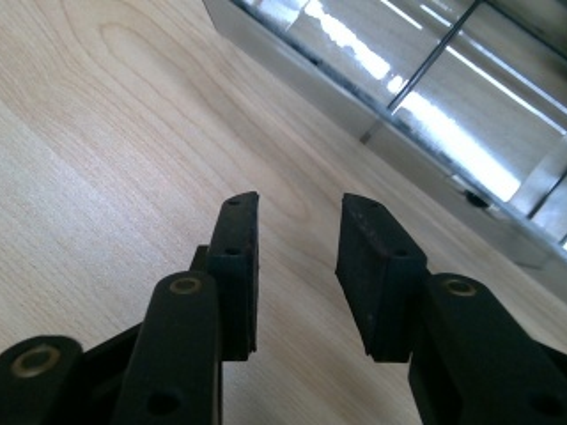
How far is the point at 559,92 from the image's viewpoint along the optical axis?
5.22 inches

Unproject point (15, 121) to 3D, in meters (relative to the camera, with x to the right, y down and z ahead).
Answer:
(-0.101, -0.034, 0.140)

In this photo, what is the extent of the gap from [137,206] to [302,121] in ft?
0.218

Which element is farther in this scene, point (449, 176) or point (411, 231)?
point (411, 231)

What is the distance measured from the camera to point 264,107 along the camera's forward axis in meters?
0.136

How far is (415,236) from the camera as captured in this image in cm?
13.4

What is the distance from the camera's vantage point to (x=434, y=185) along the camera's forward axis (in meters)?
0.125

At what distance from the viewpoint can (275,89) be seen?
5.38 inches

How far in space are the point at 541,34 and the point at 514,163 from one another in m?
0.045

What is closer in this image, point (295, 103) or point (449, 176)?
point (449, 176)

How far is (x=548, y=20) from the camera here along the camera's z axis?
0.436ft

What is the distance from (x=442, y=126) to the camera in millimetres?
134

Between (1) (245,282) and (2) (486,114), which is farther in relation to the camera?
(2) (486,114)

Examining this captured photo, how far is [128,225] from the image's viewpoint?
13.7cm

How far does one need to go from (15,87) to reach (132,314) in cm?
9.6

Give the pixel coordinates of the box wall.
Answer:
[426, 124]

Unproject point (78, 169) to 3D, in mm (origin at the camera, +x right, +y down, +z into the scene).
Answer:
(-75, -16, 139)

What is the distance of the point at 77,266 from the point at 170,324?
9.7 cm
